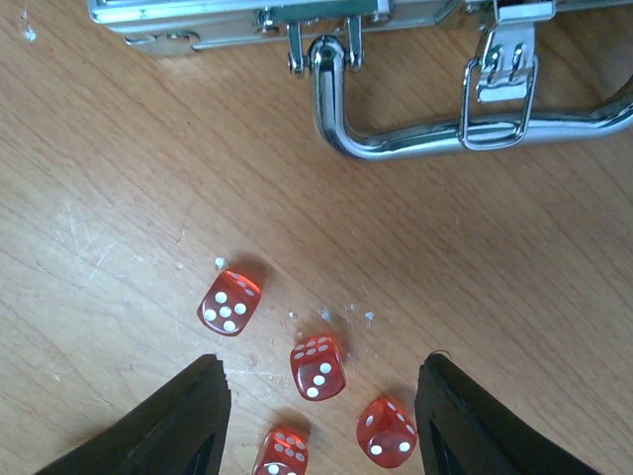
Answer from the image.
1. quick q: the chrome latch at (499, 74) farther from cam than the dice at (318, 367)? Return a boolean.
False
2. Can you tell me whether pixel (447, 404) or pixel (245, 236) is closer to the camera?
pixel (447, 404)
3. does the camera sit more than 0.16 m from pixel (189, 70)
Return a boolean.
False
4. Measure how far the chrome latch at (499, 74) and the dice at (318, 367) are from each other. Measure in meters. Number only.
0.101
